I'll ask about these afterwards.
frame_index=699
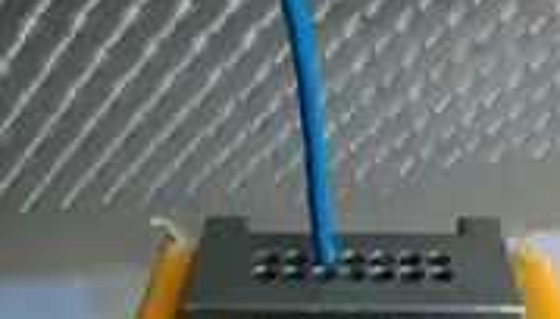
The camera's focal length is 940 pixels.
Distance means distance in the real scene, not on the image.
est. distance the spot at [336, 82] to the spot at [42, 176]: 14.6 cm
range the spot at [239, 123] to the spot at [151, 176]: 5.6 cm
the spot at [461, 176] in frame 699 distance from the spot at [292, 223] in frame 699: 8.6 cm
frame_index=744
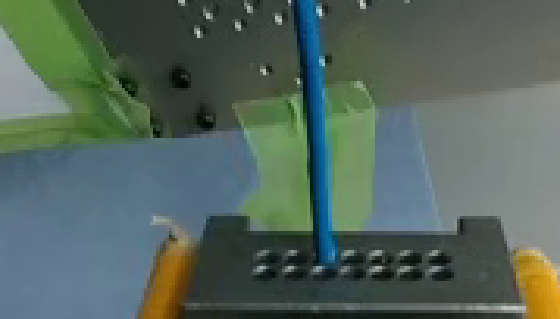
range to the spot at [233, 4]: 42.8 cm
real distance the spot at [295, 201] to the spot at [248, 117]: 5.0 cm
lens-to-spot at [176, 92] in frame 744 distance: 47.6 cm
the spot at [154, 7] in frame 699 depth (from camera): 35.1 cm
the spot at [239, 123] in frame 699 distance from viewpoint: 40.2 cm
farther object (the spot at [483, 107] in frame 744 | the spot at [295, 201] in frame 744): the spot at [483, 107] in frame 744
